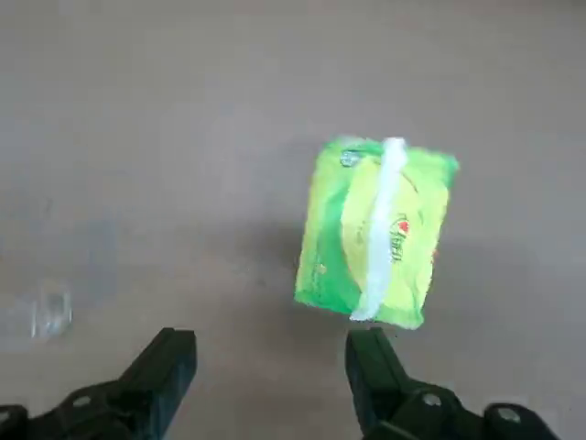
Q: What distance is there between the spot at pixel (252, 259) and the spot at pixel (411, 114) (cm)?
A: 18.8
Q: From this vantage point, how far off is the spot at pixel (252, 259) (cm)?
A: 31.7
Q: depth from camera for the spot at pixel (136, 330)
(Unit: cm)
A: 32.4
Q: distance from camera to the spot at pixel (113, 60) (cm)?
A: 31.2
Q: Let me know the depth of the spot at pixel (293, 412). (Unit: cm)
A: 32.3
